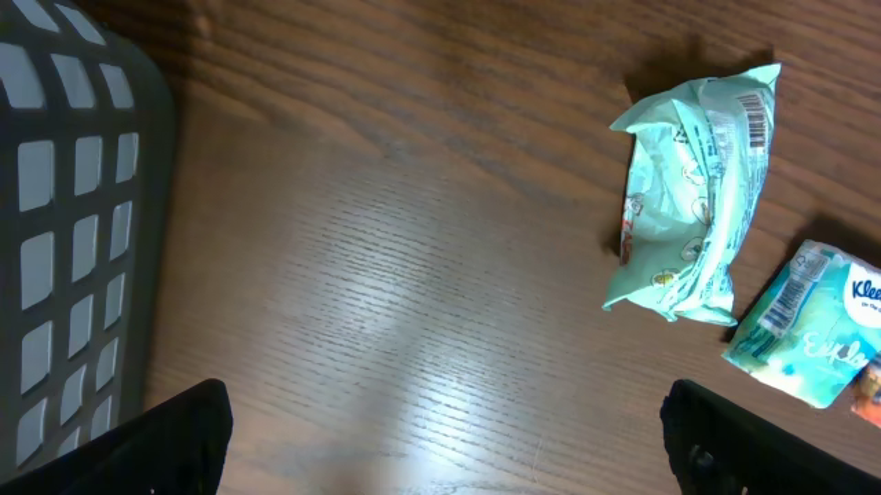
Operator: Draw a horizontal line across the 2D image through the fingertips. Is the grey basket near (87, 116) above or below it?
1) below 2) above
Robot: 2
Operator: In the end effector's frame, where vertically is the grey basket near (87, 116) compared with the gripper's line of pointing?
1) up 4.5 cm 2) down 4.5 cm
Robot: 1
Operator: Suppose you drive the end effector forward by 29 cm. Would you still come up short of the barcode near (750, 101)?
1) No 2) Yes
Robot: 1
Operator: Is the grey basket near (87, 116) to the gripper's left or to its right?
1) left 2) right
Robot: 1
